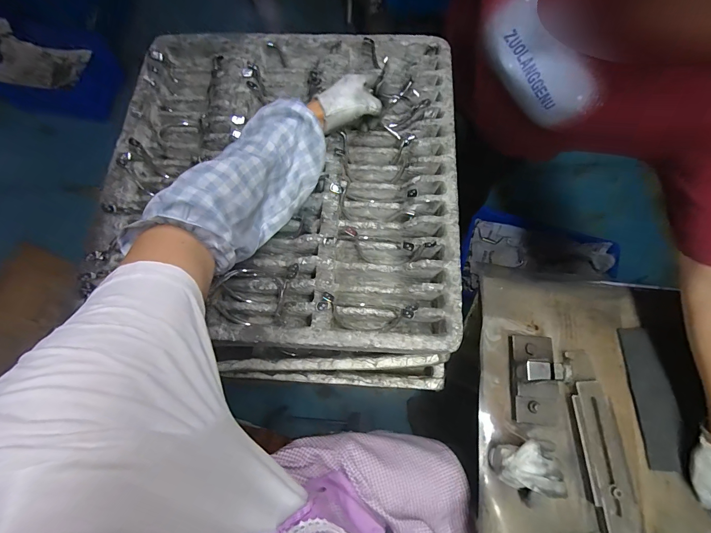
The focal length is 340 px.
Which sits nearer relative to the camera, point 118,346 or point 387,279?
point 118,346

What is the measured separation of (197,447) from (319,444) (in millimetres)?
411

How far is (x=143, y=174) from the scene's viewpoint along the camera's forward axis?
575mm

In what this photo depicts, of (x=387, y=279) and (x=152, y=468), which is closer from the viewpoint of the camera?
(x=152, y=468)

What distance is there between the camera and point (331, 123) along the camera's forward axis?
0.47 metres

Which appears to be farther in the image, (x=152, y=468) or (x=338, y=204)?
(x=338, y=204)

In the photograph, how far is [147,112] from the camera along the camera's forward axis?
0.59 m

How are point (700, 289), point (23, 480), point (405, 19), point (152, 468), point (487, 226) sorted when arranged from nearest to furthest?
point (23, 480) < point (152, 468) < point (700, 289) < point (487, 226) < point (405, 19)

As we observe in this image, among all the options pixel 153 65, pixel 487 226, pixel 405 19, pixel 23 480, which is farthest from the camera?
pixel 405 19

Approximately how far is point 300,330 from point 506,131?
63.6 centimetres

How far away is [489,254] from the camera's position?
1273 mm

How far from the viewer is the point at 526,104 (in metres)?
0.50

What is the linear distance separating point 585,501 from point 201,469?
1.878ft

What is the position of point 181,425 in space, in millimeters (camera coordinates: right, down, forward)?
(-105, 97, 204)

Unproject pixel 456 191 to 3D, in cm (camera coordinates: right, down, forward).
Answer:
(14.8, -11.0, 49.6)

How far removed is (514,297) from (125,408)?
1.881 ft

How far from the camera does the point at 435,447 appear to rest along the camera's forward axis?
631 mm

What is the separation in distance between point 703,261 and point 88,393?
622mm

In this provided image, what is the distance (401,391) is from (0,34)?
2.73 meters

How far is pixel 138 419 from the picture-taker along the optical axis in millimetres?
177

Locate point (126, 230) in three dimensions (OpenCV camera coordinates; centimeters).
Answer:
(-21.7, -3.5, 31.9)

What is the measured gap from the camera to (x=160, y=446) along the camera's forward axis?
18.3 cm

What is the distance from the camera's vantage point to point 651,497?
0.50 metres
